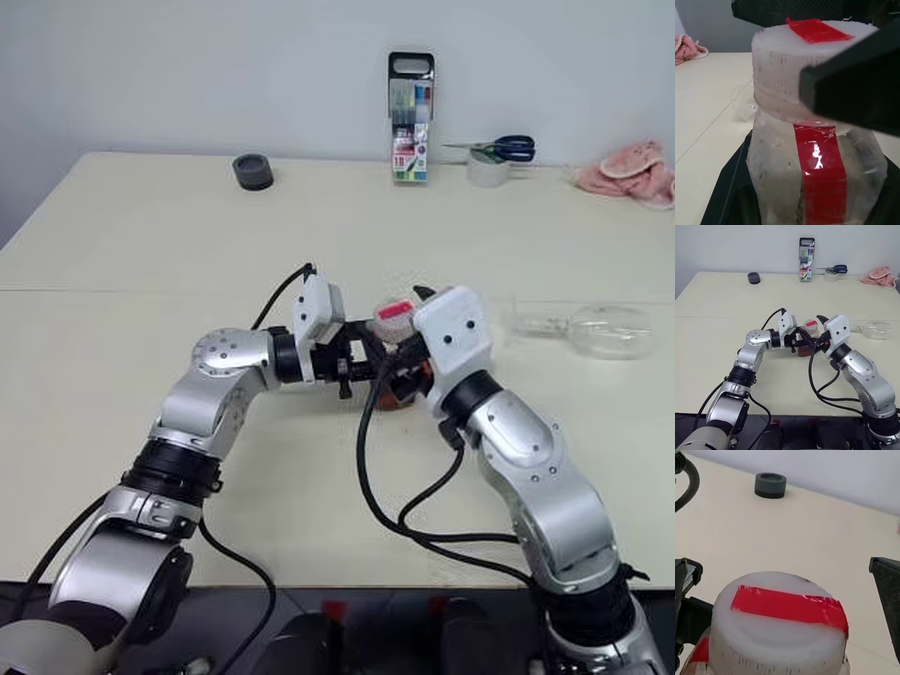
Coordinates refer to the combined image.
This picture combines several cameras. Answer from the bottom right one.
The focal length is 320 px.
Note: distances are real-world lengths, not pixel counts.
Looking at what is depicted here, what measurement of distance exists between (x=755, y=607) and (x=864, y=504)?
0.637 metres

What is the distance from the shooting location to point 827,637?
95 mm

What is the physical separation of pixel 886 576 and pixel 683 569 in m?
0.059

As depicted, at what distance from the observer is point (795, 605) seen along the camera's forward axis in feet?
0.310

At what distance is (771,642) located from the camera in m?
0.085

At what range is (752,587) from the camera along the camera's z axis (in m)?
0.097

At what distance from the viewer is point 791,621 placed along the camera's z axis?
0.091 meters

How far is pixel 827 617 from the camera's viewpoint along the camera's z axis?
0.316ft

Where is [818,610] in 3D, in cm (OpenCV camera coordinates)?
(0.9, 1.4, 9.6)

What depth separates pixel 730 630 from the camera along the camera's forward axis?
8.7 cm

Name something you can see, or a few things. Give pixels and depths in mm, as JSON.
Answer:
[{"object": "white cap", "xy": [778, 642], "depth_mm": 85}]

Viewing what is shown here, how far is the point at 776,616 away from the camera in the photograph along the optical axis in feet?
0.297

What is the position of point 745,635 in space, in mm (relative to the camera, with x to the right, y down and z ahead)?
(-11, 19, 85)

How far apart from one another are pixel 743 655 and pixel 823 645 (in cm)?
2.4
